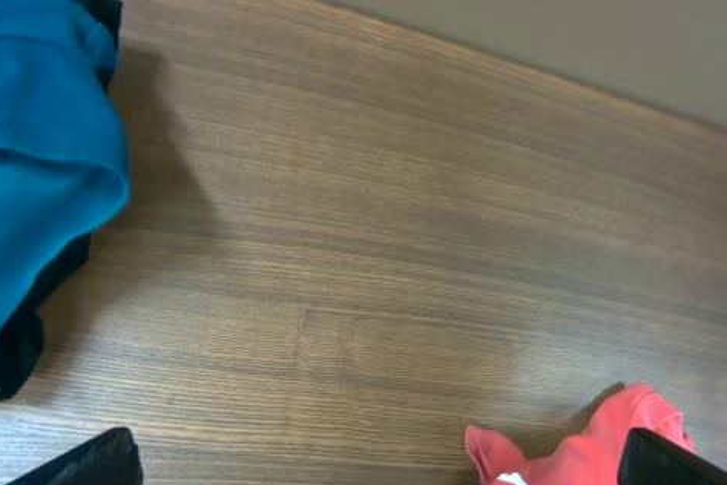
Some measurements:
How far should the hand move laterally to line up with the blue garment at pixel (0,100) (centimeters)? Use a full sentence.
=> The left/right gap between the gripper fingers and the blue garment at pixel (0,100) measures 18.1 centimeters to the left.
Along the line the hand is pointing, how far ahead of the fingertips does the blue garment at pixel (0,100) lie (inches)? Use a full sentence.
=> The forward distance from the fingertips along the gripper's pointing direction to the blue garment at pixel (0,100) is 6.9 inches.
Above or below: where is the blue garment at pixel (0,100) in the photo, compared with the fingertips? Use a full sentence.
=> In the photo, the blue garment at pixel (0,100) is above the fingertips.
